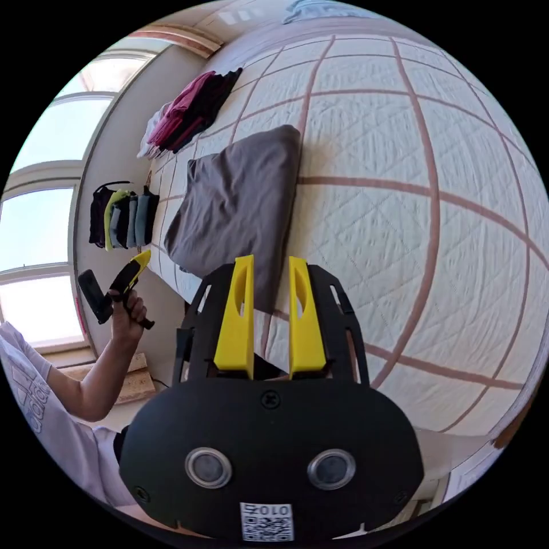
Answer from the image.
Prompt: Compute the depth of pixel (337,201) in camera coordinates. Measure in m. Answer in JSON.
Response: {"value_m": 0.174}

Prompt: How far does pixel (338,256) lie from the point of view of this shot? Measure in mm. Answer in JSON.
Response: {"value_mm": 182}

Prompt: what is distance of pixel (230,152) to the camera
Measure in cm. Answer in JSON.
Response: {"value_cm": 22.4}

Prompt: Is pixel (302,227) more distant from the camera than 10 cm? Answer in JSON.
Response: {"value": true}

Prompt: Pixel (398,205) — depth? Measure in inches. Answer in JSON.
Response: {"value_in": 5.3}

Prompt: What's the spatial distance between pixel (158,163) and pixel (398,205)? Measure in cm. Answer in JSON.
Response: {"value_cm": 106.0}

